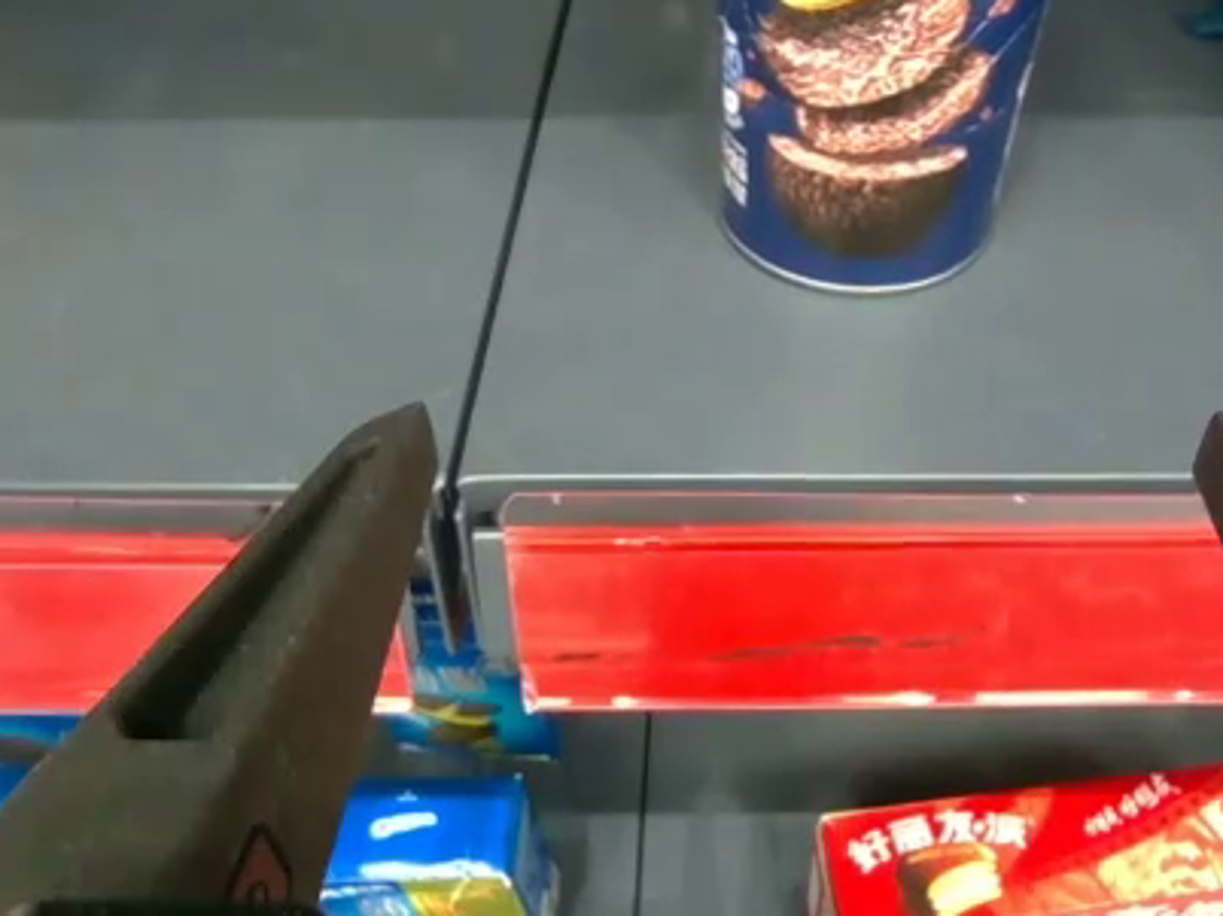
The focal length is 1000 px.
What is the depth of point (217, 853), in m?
0.070
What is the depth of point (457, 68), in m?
0.298
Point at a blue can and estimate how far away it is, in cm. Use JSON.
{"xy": [883, 16], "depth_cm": 18.9}
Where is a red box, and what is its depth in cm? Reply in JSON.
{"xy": [1133, 868], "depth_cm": 44.2}
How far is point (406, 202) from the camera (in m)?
0.255
